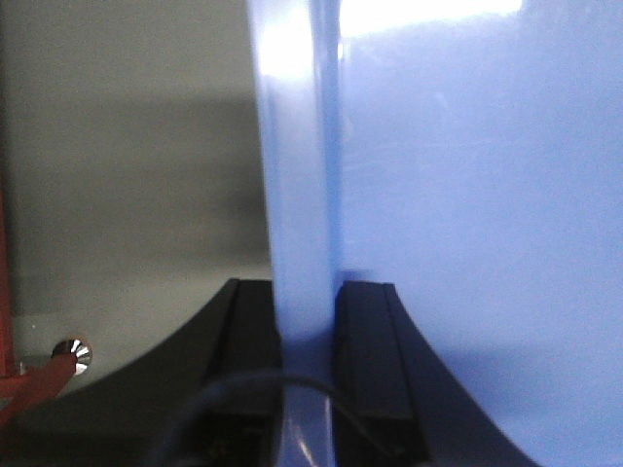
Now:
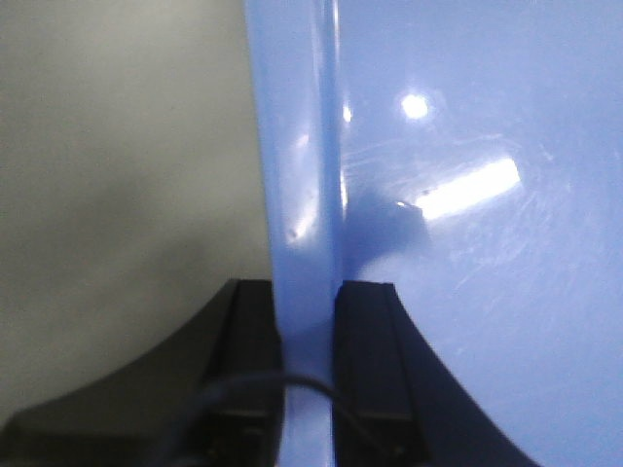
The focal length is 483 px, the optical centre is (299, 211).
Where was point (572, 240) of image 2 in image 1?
[573, 241]
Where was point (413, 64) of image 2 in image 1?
[412, 66]
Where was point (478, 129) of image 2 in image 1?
[477, 130]
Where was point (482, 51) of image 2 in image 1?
[481, 52]
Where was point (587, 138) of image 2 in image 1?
[586, 139]
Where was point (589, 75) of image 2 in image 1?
[588, 76]
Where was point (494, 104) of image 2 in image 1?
[493, 105]
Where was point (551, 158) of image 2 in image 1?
[551, 158]
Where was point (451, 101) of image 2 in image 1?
[450, 102]
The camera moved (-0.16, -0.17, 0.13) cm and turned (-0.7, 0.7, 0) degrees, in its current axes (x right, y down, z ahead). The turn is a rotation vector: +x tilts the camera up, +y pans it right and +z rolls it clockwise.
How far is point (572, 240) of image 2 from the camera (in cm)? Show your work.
Same point in image 1: (573, 241)
Lens distortion: small
With the camera's turn undone = (573, 241) rotated by (0.7, -0.7, 0) degrees = (565, 235)
Parallax in x = 565 − 572 = -7 px, too small to triangulate
Estimated depth ≈ 14.9 cm
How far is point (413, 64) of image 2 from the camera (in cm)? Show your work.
Same point in image 1: (412, 66)
Lens distortion: small
With the camera's turn undone = (412, 66) rotated by (0.7, -0.7, 0) degrees = (406, 60)
Parallax in x = 406 − 413 = -7 px, too small to triangulate
Estimated depth ≈ 13.9 cm
